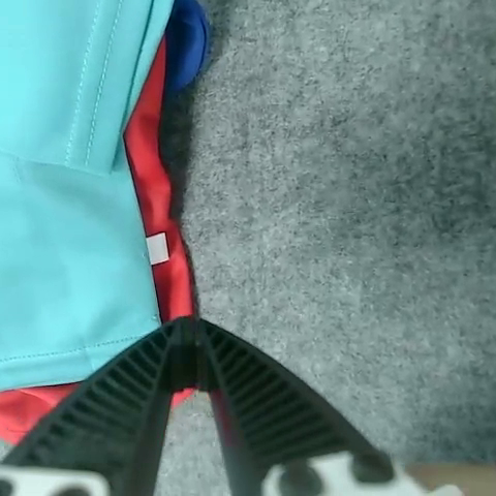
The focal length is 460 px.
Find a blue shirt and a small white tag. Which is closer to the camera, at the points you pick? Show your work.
Blue shirt: pixel (187, 36), depth ≈ 19.4 cm
Small white tag: pixel (156, 248), depth ≈ 21.5 cm
Depths: 19.4 < 21.5
Answer: blue shirt
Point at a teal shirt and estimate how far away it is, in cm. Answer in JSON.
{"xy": [7, 206], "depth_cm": 18.6}
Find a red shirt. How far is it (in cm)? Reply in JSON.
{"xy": [156, 185], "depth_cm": 20.6}
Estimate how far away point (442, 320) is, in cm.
20.1
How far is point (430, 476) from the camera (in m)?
0.204
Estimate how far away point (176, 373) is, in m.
0.118
